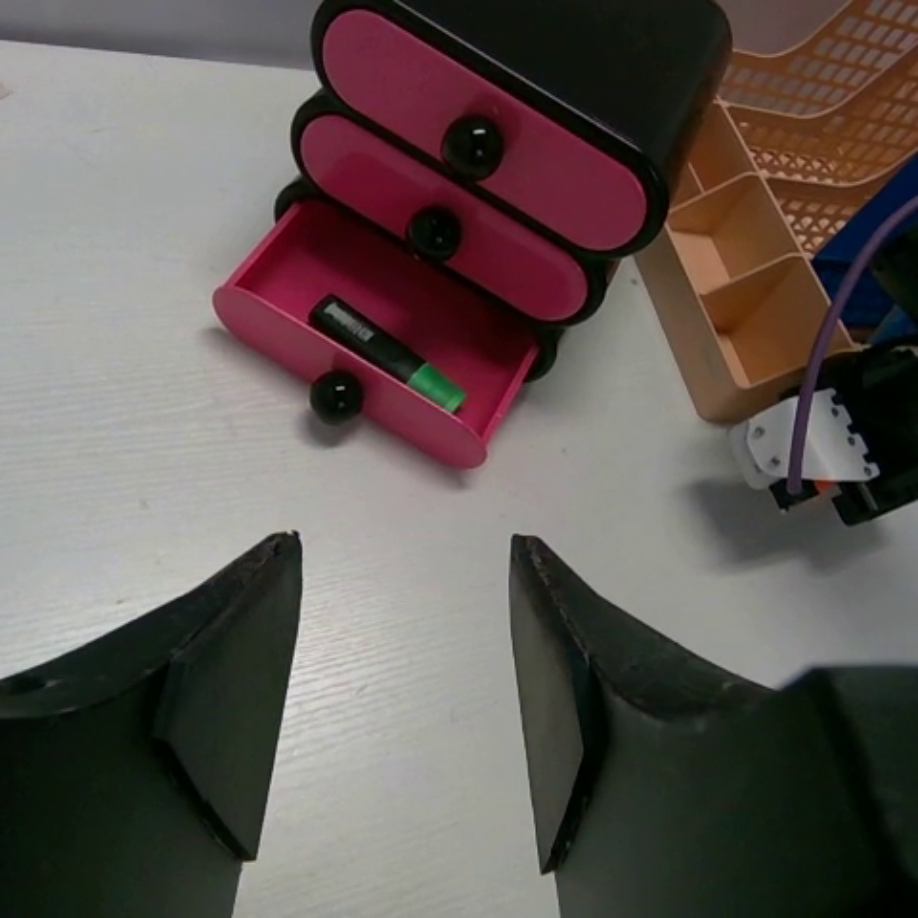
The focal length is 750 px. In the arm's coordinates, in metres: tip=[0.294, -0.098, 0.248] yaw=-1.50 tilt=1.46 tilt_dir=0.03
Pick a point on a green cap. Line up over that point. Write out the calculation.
Green cap: at (429, 381)
Going straight down, the gripper lands at: (245, 767)
Gap right in the picture ≈ 0.075 m
Gap up in the picture ≈ 0.215 m
Picture right, in the arm's axes = (cos(yaw), sin(yaw)) = (cos(-1.50), sin(-1.50)) = (0.071, -0.997)
Picture up, in the arm's axes = (-sin(yaw), cos(yaw)) = (0.997, 0.071)
Move = gap right × picture right + gap up × picture up = 0.075 × (0.071, -0.997) + 0.215 × (0.997, 0.071) = (0.220, -0.060) m
Goal = tip + move = (0.294, -0.098) + (0.220, -0.060) = (0.514, -0.158) m
Distance to move = √(0.220² + (-0.060)²) = 0.228 m
Already lined up (within 0.02 m)? 0.228 ≥ 0.02, so no
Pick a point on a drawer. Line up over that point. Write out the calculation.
Drawer: at (450, 228)
Going straight down, the gripper lands at: (245, 767)
Gap right in the picture ≈ 0.059 m
Gap up in the picture ≈ 0.257 m
Picture right, in the arm's axes = (cos(yaw), sin(yaw)) = (cos(-1.50), sin(-1.50)) = (0.071, -0.997)
Picture up, in the arm's axes = (-sin(yaw), cos(yaw)) = (0.997, 0.071)
Move = gap right × picture right + gap up × picture up = 0.059 × (0.071, -0.997) + 0.257 × (0.997, 0.071) = (0.260, -0.041) m
Goal = tip + move = (0.294, -0.098) + (0.260, -0.041) = (0.554, -0.139) m
Distance to move = √(0.260² + (-0.041)²) = 0.263 m
Already lined up (within 0.02 m)? 0.263 ≥ 0.02, so no
